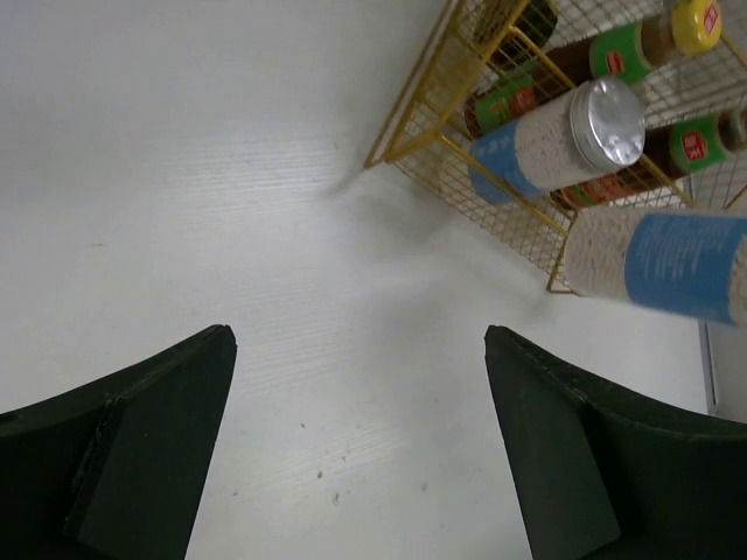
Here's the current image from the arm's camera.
Approach-axis distance from fingertips to the rack located at (424,139), please. (Unit: centimetres) No need to be exact.
Answer:
The rack located at (424,139) lies ahead of the gripper tips, along the gripper axis, by 20 centimeters.
Approach-axis distance from fingertips to the sauce bottle located at (628,51), please. (Unit: centimetres) No need to be exact.
Answer:
The sauce bottle located at (628,51) lies ahead of the gripper tips, along the gripper axis, by 21 centimeters.
Approach-axis distance from fingertips to the silver lid located at (608,127), please. (Unit: centimetres) No need to be exact.
Answer:
The silver lid located at (608,127) lies ahead of the gripper tips, along the gripper axis, by 16 centimeters.
Approach-axis distance from fingertips to the yellow cap located at (706,22), please. (Unit: centimetres) No need to be exact.
Answer:
The yellow cap located at (706,22) lies ahead of the gripper tips, along the gripper axis, by 19 centimeters.
quick check: the sauce bottle located at (628,51) left or right of the tool tip
Answer:
To center on the sauce bottle located at (628,51), the arm must translate right.
The silver lid located at (608,127) is on the left or the right of the end effector?
Answer:
Horizontally, the silver lid located at (608,127) is offset from the gripper to the right.
How far to the left or right of where the gripper is pointing is the yellow cap located at (706,22)? (Unit: centimetres) No need to be exact.
Answer:
The left/right gap between the gripper fingers and the yellow cap located at (706,22) measures 19 centimeters to the right.
Align with the rack located at (424,139): left or right?
Answer:
With the gripper as reference, the rack located at (424,139) sits to the right.
